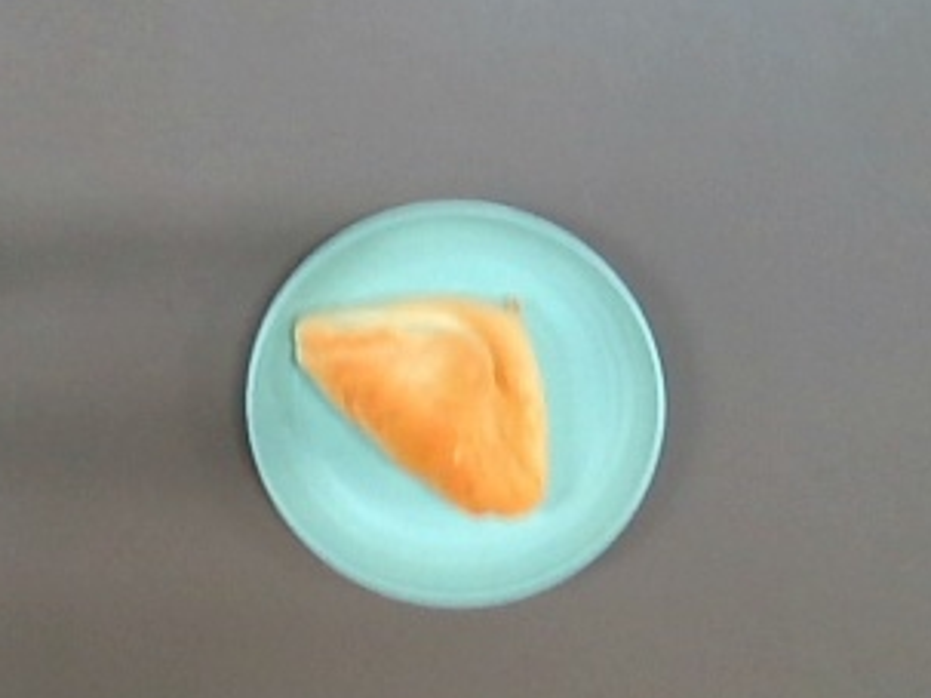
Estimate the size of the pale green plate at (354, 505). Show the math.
True size ≈ 19.9 cm
Opposite edges: (247, 402), (662, 402)
Size in pixels = 662 - 247 = 415 px
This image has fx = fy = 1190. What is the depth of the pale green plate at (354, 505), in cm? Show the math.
Distance = focal length · true size / size in pixels = 1190 · 19.9 / 415 = 57.1 cm
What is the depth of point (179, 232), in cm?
58.7
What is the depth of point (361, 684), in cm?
62.5
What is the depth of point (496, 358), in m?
0.55
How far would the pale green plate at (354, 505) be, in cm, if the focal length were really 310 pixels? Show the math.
Distance = focal length · true size / size in pixels = 310 · 19.9 / 415 = 14.9 cm
